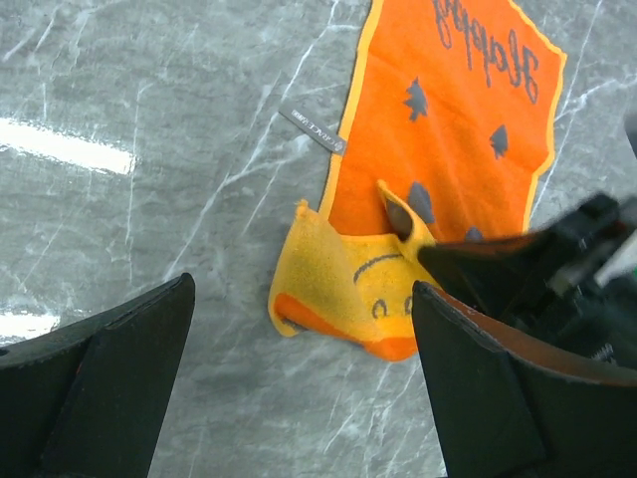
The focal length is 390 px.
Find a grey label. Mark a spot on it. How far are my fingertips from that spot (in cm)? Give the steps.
Where the fingertips would meet: pixel (301, 288), depth ≈ 14.9 cm
Grey label: pixel (315, 128), depth ≈ 29.4 cm
Ahead = object depth - fingertip depth = 29.4 - 14.9 = 14.5 cm
Right of the fingertips ≈ 0.4 cm
Down from the fingertips ≈ -10.3 cm
Straight-line distance = √(ahead² + right² + down²) = √(14.5² + 0.4² + (-10.3)²) = 17.8 cm
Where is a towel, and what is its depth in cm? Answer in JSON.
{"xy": [450, 115], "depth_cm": 35.4}
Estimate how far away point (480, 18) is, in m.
0.370
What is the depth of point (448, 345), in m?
0.108
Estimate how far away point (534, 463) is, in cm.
6.9
